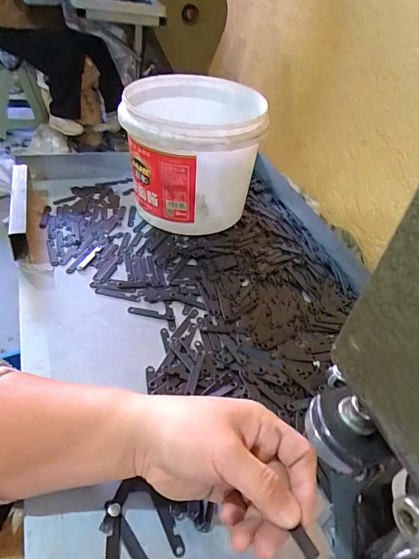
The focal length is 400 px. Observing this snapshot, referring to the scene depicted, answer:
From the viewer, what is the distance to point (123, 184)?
0.623m

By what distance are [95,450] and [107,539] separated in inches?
2.80

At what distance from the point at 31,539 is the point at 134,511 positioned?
70 mm

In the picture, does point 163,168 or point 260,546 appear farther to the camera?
point 163,168

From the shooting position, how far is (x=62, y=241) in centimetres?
51.1

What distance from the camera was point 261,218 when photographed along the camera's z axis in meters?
0.607

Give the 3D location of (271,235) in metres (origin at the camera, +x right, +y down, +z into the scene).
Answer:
(0.088, -0.062, 0.569)

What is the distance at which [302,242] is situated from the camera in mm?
567

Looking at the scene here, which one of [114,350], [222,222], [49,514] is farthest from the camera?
[222,222]

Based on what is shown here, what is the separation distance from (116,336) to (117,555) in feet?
0.632

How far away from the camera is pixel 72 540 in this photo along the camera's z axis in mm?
271

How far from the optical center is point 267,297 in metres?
0.477

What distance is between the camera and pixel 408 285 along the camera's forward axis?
8.5 cm

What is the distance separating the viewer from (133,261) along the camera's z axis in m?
0.500

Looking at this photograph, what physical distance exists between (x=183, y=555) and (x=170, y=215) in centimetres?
38.0

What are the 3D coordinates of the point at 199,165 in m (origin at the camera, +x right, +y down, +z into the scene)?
(-0.012, -0.136, 0.478)

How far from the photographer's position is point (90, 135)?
2.302 meters

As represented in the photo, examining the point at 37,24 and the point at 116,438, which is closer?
the point at 116,438

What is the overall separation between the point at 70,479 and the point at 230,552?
4.78 inches

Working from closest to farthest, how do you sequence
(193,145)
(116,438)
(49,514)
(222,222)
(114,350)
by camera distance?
(116,438) < (49,514) < (114,350) < (193,145) < (222,222)

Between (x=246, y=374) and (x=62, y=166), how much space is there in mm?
464

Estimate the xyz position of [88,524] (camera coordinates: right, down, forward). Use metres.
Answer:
(-0.084, 0.171, 0.278)

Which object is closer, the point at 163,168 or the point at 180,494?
the point at 180,494
